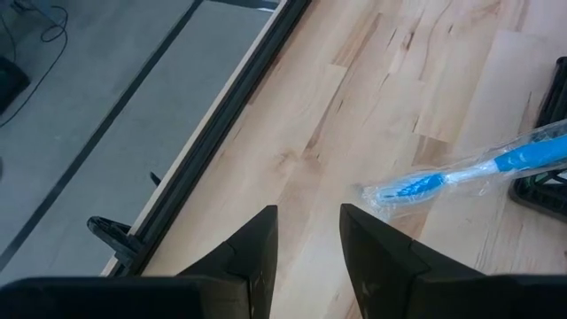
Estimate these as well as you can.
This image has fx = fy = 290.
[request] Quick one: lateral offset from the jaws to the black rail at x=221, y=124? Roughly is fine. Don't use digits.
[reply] Left by eight centimetres
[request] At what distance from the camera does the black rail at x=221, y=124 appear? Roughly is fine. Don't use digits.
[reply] Thirty-four centimetres
